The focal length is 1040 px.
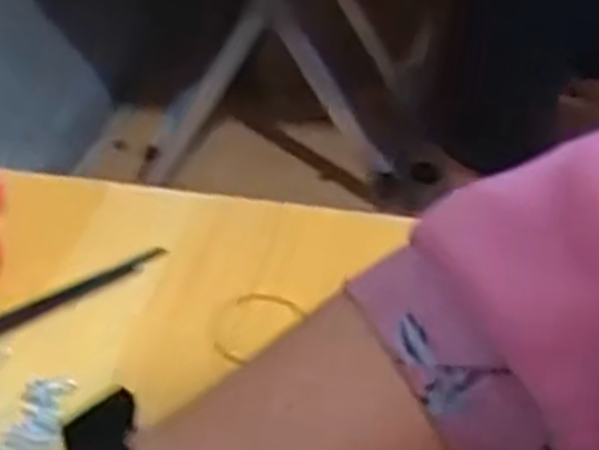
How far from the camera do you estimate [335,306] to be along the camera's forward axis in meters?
0.282

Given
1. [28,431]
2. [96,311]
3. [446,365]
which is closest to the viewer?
[446,365]

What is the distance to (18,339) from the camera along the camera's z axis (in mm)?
459

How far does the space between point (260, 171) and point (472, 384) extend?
129.0cm

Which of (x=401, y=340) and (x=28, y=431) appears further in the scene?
(x=28, y=431)

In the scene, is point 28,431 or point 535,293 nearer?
point 535,293

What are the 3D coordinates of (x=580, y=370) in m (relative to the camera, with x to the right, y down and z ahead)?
(0.071, 0.036, 0.271)

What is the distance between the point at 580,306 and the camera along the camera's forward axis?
0.890 ft

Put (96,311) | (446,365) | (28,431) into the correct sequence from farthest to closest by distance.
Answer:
(96,311) > (28,431) > (446,365)

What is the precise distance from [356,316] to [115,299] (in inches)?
9.16

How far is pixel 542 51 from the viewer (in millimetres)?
1532

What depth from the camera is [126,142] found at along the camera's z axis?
1.585 meters

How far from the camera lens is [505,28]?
4.851 feet

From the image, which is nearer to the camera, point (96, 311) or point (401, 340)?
point (401, 340)

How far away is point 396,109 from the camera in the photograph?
1693 mm

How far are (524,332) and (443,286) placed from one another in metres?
0.023

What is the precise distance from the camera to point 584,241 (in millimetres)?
276

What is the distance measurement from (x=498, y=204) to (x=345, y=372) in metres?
0.064

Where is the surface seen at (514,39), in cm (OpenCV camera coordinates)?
(30.8, -26.7, 150.8)

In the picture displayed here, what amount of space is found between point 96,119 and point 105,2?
413mm

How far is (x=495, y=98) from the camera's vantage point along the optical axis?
65.43 inches

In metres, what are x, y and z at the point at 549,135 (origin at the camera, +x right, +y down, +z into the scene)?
(0.405, -0.147, 1.719)

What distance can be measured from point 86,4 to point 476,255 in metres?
1.563
